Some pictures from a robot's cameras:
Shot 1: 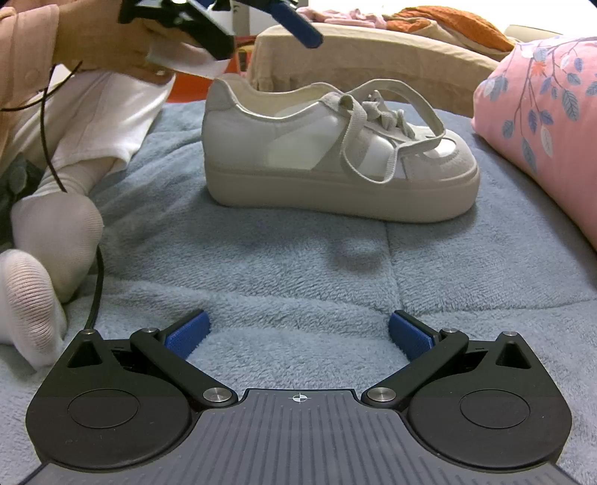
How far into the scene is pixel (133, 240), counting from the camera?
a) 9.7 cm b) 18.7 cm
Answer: b
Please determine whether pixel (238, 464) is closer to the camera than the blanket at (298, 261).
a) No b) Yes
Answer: b
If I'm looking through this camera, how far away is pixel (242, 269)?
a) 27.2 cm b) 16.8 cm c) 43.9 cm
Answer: b
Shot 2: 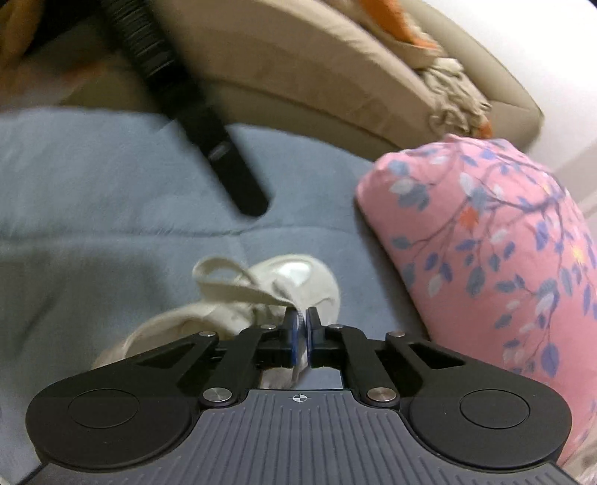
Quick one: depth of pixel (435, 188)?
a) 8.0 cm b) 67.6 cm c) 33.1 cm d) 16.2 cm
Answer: c
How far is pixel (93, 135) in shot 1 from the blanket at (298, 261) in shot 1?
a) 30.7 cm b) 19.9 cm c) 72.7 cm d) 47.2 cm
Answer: a
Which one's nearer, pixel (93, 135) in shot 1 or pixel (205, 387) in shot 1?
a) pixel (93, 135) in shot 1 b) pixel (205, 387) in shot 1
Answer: b
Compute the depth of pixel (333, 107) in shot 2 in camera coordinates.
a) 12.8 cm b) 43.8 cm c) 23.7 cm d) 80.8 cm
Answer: d
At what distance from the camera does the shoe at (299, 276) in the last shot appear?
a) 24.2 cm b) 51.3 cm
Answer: a
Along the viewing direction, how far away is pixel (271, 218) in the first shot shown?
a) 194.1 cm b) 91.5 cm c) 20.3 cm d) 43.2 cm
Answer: c
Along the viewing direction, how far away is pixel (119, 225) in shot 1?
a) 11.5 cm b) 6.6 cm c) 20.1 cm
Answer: c
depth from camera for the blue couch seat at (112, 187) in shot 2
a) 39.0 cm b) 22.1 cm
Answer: b
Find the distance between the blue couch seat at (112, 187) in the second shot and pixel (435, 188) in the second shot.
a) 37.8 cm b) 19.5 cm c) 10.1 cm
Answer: a
